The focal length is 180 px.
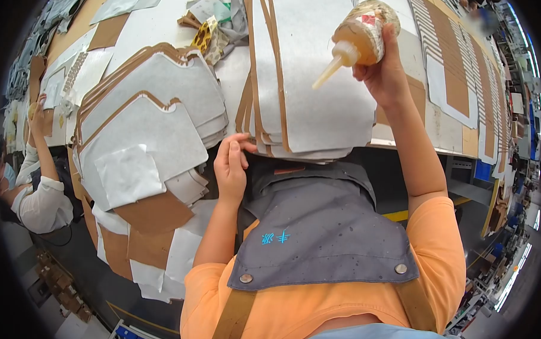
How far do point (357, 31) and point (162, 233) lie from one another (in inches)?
21.32

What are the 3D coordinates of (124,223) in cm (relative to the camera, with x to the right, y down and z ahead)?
(-39.9, 15.1, 36.9)

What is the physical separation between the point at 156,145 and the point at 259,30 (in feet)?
0.921

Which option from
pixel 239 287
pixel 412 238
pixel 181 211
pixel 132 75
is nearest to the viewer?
pixel 239 287

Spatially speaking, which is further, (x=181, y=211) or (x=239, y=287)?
(x=181, y=211)

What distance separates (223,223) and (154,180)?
6.07 inches

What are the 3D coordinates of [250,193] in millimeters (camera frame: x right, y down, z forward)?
(-46, 55, 421)

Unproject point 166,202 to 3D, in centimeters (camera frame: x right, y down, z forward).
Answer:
(-22.0, 7.2, 33.9)

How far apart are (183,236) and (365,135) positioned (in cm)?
46.2

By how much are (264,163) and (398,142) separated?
1.033ft

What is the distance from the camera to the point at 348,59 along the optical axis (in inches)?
6.26

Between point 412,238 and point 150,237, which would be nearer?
point 412,238

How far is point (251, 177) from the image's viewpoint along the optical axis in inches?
17.66

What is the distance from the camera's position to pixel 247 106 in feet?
1.045

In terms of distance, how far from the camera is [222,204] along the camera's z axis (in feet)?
1.018

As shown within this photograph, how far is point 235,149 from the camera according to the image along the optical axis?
0.924 ft

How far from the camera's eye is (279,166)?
0.432 m

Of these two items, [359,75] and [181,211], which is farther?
[181,211]

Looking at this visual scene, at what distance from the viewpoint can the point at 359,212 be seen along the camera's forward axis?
0.228m

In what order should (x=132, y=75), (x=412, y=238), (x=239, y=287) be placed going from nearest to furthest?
(x=239, y=287)
(x=412, y=238)
(x=132, y=75)

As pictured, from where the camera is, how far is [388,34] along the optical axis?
5.25 inches

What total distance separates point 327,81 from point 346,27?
0.444 feet

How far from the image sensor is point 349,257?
0.164 metres
